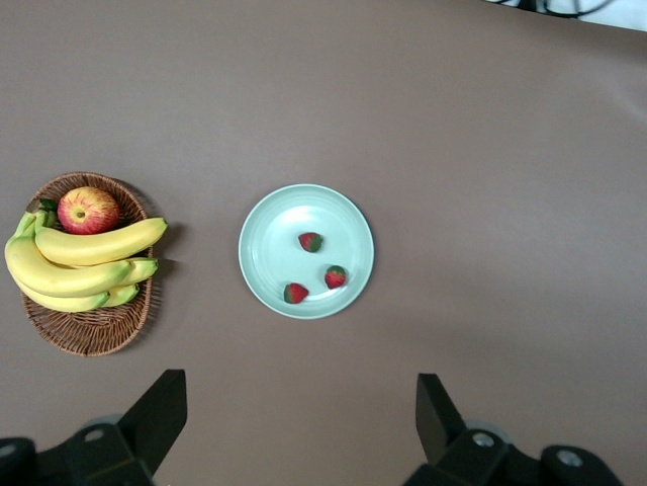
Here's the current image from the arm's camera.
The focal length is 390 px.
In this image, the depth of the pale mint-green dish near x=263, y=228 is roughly 23.2 inches.
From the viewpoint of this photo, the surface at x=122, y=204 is 23.1 inches away.
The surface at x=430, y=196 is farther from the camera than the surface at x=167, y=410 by 17.8 inches.
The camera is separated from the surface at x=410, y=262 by 23.4 inches.
